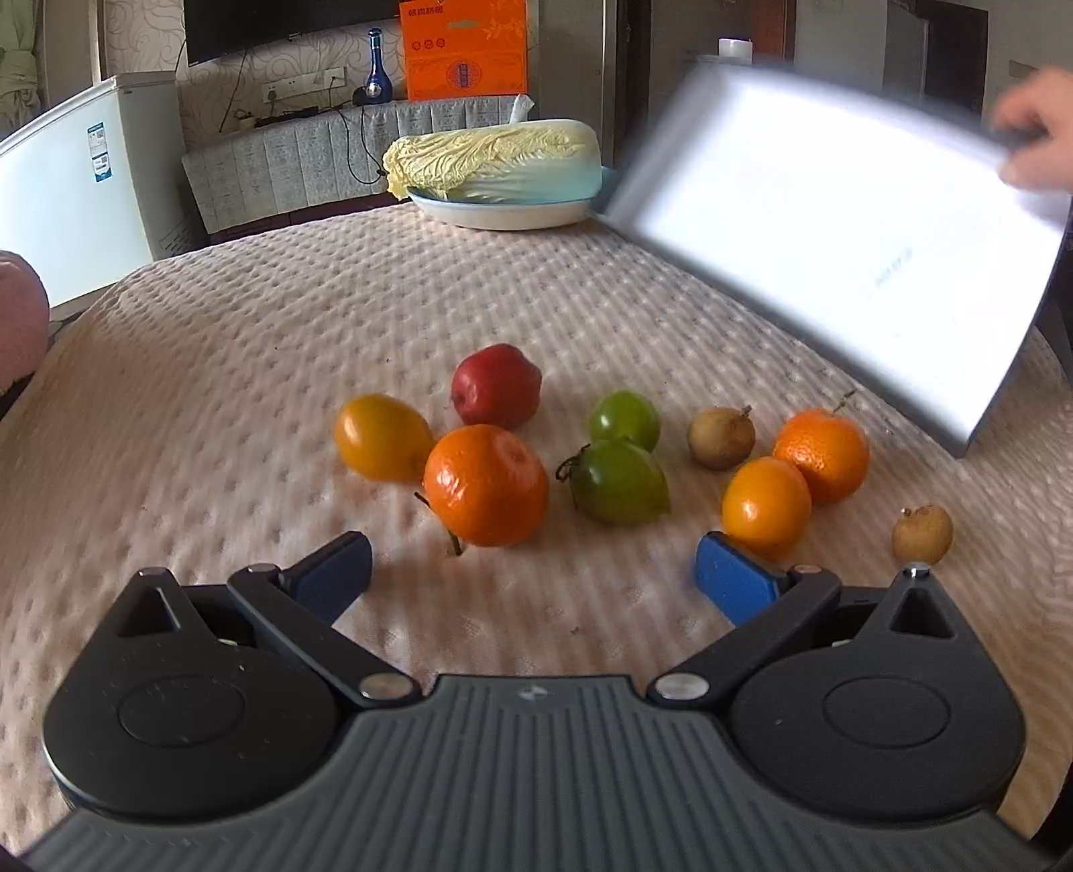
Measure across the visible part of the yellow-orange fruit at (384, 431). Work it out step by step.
Real size ≈ 3.0 cm
Opposite edges: (367, 478), (397, 399)
Size in the image = √((397 - 367)² + (478 - 399)²) = 85 px
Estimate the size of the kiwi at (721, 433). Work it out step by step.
Real size ≈ 2.4 cm
Opposite edges: (721, 406), (722, 470)
Size in the image = √((722 - 721)² + (470 - 406)²) = 64 px
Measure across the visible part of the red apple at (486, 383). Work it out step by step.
Real size ≈ 3.5 cm
Opposite edges: (452, 379), (540, 391)
Size in the image = √((540 - 452)² + (391 - 379)²) = 89 px
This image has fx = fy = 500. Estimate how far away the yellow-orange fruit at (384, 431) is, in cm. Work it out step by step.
Depth = focal length × real size / size in the image = 500 × 3.0 / 85 = 17.6 cm
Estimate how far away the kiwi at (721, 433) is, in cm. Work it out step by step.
Depth = focal length × real size / size in the image = 500 × 2.4 / 64 = 18.8 cm
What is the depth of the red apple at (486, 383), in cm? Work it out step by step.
Depth = focal length × real size / size in the image = 500 × 3.5 / 89 = 19.7 cm
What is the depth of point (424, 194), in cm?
40.7
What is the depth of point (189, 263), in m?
0.396
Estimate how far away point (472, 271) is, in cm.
32.8
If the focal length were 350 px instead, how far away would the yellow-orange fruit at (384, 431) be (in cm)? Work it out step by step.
Depth = focal length × real size / size in the image = 350 × 3.0 / 85 = 12.4 cm
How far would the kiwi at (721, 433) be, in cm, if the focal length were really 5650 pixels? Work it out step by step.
Depth = focal length × real size / size in the image = 5650 × 2.4 / 64 = 211.9 cm
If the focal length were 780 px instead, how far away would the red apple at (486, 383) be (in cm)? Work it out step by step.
Depth = focal length × real size / size in the image = 780 × 3.5 / 89 = 30.7 cm
